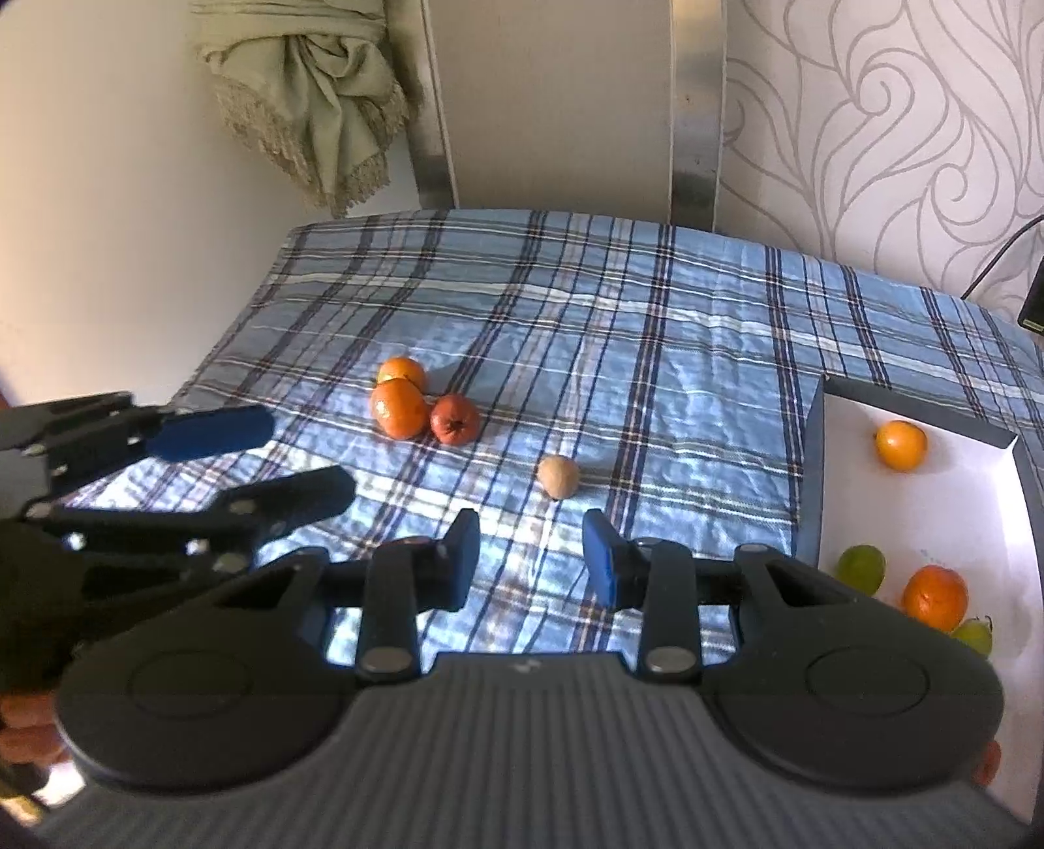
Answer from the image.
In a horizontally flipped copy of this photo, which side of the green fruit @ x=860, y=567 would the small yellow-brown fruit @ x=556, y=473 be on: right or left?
right
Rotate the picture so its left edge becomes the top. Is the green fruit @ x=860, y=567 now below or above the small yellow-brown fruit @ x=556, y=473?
below
